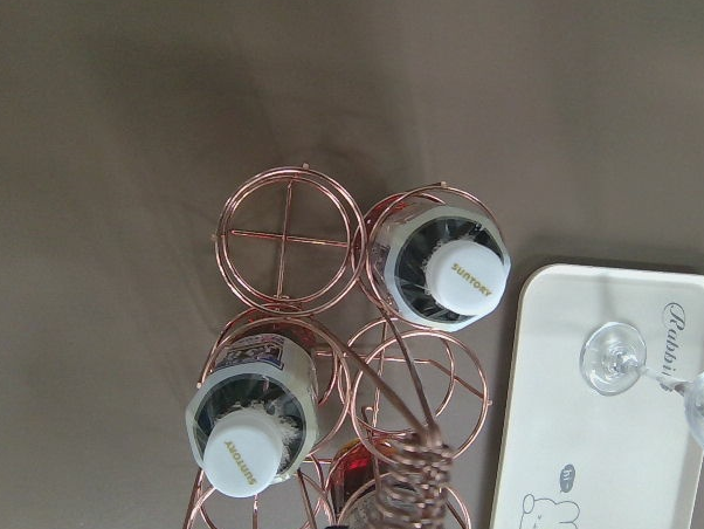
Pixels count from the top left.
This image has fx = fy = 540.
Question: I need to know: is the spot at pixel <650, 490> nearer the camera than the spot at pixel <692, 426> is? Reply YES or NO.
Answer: NO

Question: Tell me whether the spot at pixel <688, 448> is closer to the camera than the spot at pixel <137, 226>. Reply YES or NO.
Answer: NO

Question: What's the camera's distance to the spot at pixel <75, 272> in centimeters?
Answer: 39.4 cm

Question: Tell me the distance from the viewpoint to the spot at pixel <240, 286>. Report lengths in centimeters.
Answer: 42.2 cm

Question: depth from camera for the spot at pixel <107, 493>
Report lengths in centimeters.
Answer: 41.7 cm

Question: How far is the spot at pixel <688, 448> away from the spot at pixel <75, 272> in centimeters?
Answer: 58.3 cm

